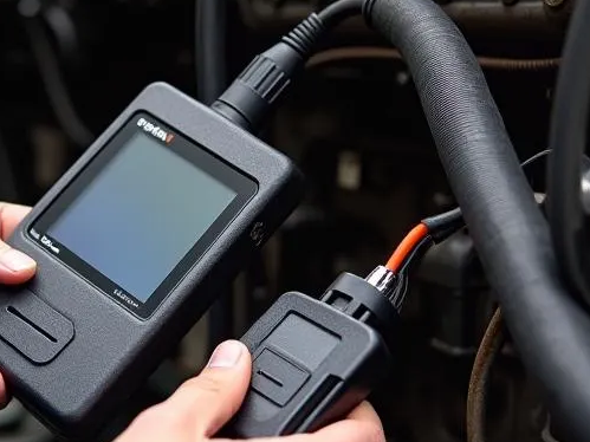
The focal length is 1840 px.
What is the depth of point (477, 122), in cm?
72.1
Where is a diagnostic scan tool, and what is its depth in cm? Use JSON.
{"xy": [123, 259], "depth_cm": 81.6}
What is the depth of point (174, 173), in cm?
82.5
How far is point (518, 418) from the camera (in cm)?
97.6
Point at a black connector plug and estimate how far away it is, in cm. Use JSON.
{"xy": [318, 356], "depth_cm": 73.8}
